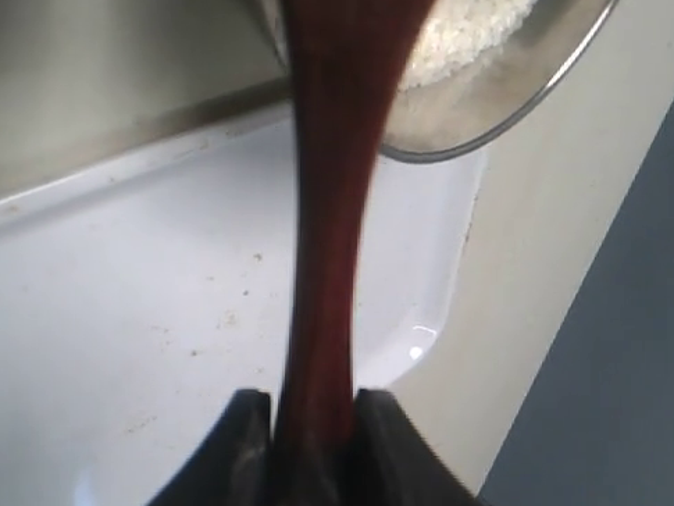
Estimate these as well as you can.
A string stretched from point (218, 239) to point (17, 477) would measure 104 millimeters.
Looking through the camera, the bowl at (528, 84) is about 211 millimeters away.
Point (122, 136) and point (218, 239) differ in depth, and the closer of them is point (122, 136).
